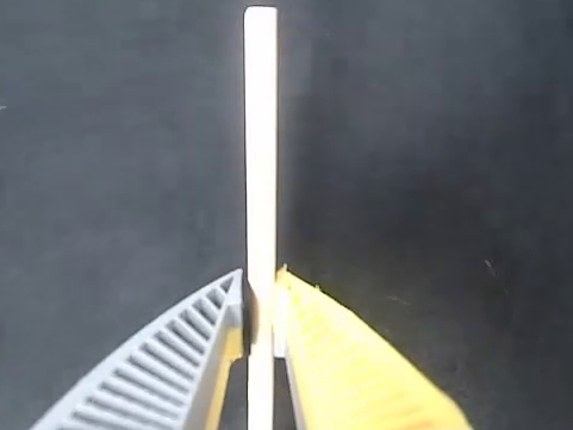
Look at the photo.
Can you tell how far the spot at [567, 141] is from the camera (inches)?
4.9 in
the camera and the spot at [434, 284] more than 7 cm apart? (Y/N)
Y
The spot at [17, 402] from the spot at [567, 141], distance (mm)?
158 mm
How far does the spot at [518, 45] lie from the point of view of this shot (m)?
0.118 m
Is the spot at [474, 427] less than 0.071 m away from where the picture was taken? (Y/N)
N
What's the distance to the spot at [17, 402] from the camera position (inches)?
6.0 in
